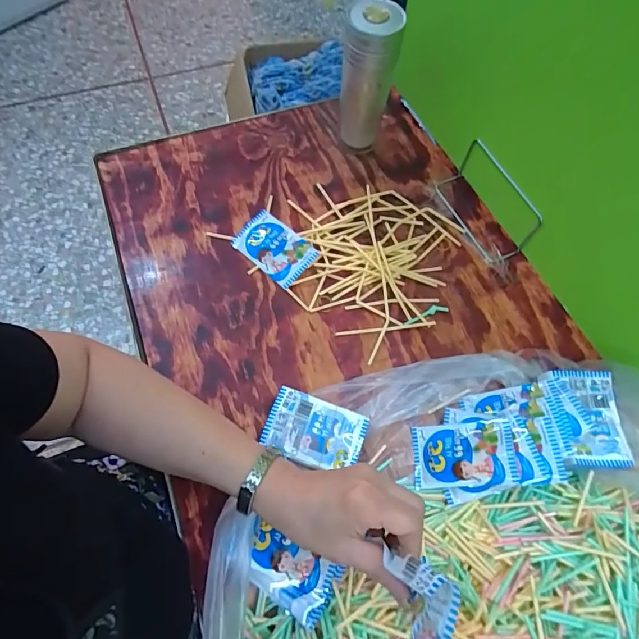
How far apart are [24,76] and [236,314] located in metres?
1.72

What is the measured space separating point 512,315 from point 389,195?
237 mm

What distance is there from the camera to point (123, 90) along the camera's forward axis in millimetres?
1552

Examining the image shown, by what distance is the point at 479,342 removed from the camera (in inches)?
20.98

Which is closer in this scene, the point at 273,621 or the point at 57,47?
the point at 273,621

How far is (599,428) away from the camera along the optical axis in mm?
468

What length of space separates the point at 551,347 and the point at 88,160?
4.917 ft

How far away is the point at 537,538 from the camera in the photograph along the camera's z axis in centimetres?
41.2

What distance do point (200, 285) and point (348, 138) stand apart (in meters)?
0.32

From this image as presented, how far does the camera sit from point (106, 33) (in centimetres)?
168.9

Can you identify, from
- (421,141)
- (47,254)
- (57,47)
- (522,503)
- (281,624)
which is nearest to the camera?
(281,624)

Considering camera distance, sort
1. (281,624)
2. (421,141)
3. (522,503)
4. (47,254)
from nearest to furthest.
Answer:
1. (281,624)
2. (522,503)
3. (421,141)
4. (47,254)

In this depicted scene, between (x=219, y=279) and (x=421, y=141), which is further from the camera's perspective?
(x=421, y=141)

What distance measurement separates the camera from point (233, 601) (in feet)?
1.29

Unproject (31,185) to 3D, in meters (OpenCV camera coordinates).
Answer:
(-0.939, -0.436, 1.388)

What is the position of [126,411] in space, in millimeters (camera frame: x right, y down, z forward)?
(-152, 73, 335)

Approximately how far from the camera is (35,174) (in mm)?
1405

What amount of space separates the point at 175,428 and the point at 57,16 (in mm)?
2114

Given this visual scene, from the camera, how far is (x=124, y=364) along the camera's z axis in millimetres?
357

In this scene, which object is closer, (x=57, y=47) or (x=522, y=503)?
(x=522, y=503)

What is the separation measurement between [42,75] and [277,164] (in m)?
1.56

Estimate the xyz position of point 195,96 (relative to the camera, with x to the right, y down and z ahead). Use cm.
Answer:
(-45.3, -81.5, 156.0)

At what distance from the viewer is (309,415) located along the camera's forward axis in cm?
46.7
